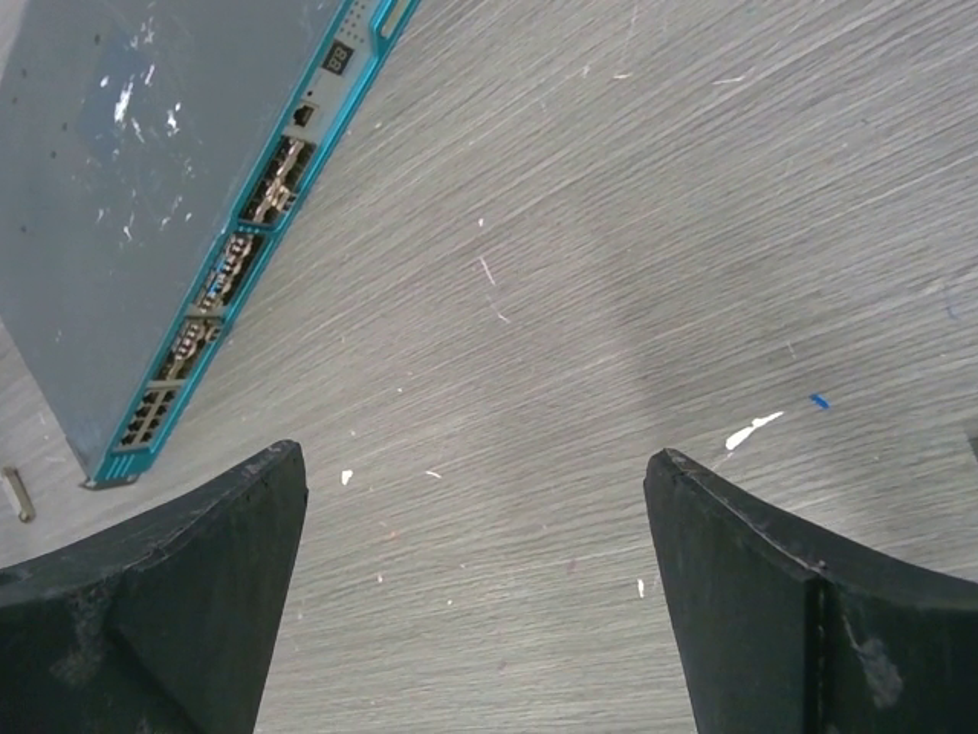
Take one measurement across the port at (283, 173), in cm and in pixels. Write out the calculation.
Physical size ≈ 5.6 cm
Edges: (259, 224), (300, 141)
Size in pixels = √((300 − 259)² + (224 − 141)²) = 93 px
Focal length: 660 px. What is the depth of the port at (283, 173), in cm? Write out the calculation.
Distance from the camera = focal length × physical size / size in pixels = 660 × 5.6 / 93 = 39.7 cm
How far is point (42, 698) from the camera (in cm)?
6.1
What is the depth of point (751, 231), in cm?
27.2
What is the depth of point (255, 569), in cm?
11.5
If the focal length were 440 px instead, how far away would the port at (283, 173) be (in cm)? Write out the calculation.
Distance from the camera = focal length × physical size / size in pixels = 440 × 5.6 / 93 = 26.5 cm
